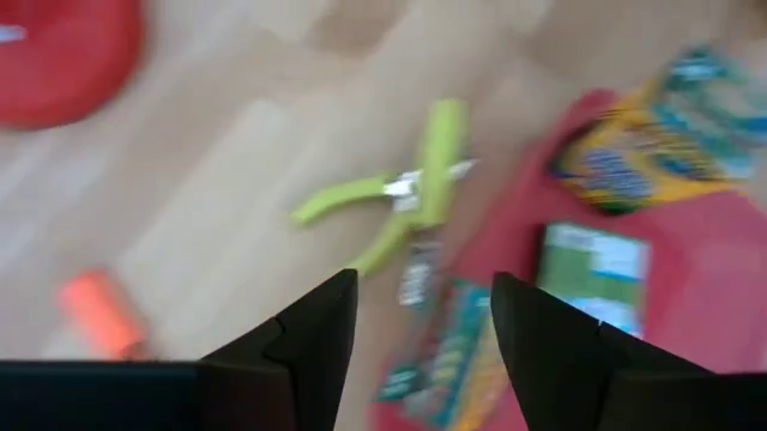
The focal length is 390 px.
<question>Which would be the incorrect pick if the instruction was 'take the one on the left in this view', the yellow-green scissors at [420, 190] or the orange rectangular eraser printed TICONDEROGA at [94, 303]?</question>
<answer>The yellow-green scissors.</answer>
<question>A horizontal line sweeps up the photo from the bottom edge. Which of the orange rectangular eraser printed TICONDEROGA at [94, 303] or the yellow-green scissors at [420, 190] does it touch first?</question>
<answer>The orange rectangular eraser printed TICONDEROGA.</answer>
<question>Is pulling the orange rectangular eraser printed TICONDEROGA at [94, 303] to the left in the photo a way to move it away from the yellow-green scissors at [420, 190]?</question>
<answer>Yes.</answer>
